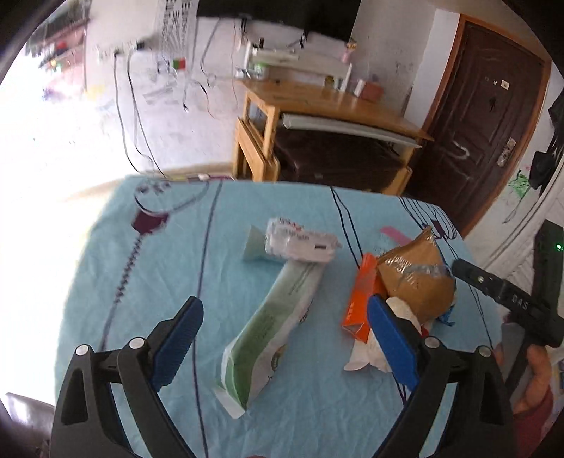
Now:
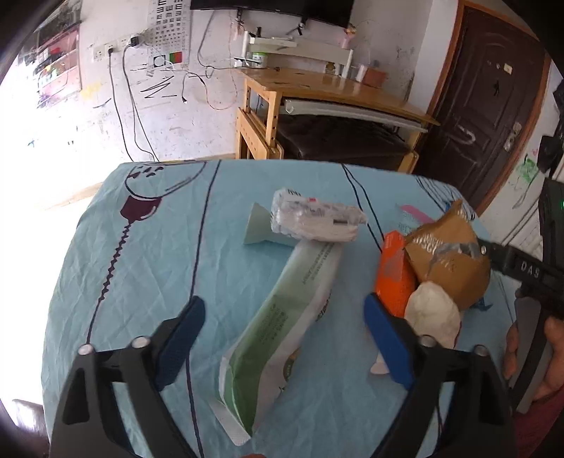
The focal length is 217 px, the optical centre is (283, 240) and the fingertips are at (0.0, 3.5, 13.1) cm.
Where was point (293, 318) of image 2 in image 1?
[280, 322]
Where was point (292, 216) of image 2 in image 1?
[282, 241]
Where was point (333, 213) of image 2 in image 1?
[315, 239]
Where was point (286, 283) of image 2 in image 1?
[275, 294]
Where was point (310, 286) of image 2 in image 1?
[294, 297]
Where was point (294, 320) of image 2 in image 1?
[280, 323]
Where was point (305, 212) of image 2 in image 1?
[292, 239]
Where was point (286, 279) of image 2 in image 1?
[275, 291]
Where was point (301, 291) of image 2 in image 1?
[287, 301]
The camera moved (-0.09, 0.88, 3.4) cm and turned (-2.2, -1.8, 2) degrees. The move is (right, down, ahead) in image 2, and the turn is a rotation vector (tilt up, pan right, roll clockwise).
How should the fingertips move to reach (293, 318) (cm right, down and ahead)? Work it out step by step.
In image 1: (280, 322)
Lens distortion: small
Without the rotation = (280, 322) rotated by (2.2, 1.8, -2) degrees = (289, 313)
Disparity in y = 313 - 318 = -5 px, too small to triangulate
Estimated depth ≈ 11.1 cm
Right of the camera ≈ 0.6 cm
Down from the camera ≈ 4.2 cm
Offset = (right, down, depth) - fingertips = (0.6, 4.2, 11.1) - (0.0, 3.5, 13.1) = (0.6, 0.7, -2.0) cm
Between the fingers? yes
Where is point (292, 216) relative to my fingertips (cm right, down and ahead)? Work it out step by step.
In image 1: (282, 241)
Lens distortion: small
Without the rotation = (282, 241) rotated by (2.2, 1.8, -2) degrees = (289, 233)
Disparity in y = 233 - 216 = 17 px
Pixels from centre = 233 - 240 = -7 px
Depth = (focal length · move down - pixels from centre · move ahead) / disparity = (217 · 0.88 - (-7) · 3.4) / 17 = (190.96 - (-23.8)) / 17 = 214.76 / 17 = 12.6 cm
Right of the camera = (x - centre x) · depth / focal length = (292 - 283) · 12.6 / 217 = 0.5 cm
Down from the camera = (y - centre y) · depth / focal length = (216 - 240) · 12.6 / 217 = -1.4 cm
Offset = (right, down, depth) - fingertips = (0.5, -1.4, 12.6) - (0.0, 3.5, 13.1) = (0.5, -4.9, -0.5) cm
Between the fingers? no
